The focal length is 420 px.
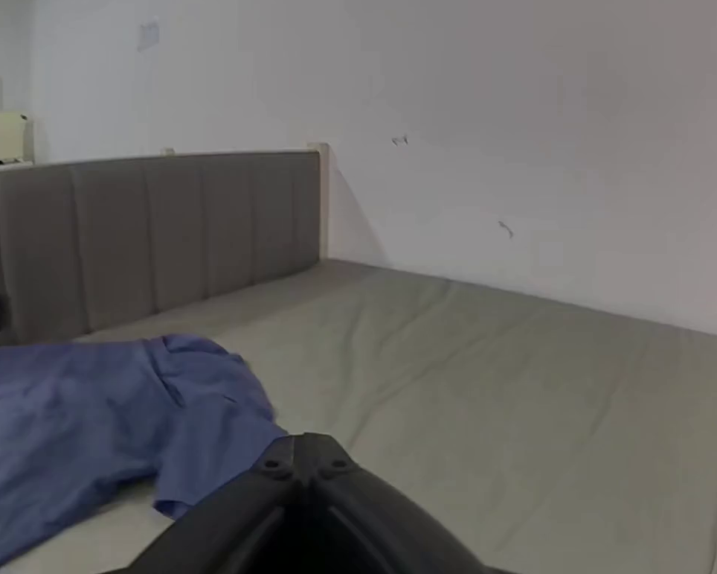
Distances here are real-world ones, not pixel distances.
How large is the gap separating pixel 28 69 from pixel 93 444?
13.758ft

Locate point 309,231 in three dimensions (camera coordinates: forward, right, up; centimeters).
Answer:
(130.5, -15.1, 17.2)

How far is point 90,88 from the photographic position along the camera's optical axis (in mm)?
2120

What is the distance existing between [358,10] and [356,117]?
352mm

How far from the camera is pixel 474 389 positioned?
652 millimetres

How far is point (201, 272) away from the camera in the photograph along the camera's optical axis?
0.974 metres

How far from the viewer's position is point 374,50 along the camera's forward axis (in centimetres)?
116.5

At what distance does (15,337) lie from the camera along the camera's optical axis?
609 millimetres

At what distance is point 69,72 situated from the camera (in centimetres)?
225.3

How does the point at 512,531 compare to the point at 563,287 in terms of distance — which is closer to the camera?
the point at 512,531

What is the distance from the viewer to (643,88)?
0.818 metres

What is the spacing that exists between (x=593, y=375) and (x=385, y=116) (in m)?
0.919

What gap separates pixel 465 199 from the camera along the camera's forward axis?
3.797 feet

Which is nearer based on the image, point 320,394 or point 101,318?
point 320,394

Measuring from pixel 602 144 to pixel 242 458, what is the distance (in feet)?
3.400

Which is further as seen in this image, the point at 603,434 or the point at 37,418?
the point at 603,434

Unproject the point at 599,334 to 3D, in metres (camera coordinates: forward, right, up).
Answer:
(0.854, 0.540, -0.109)

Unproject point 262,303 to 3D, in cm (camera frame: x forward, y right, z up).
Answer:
(99.0, -22.9, -4.0)

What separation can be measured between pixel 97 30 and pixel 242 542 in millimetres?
2942

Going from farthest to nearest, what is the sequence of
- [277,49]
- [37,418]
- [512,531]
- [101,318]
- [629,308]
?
[277,49], [629,308], [101,318], [37,418], [512,531]

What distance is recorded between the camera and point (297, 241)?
126.8 centimetres

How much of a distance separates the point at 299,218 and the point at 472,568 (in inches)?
48.78

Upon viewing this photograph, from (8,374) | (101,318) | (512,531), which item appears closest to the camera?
(512,531)
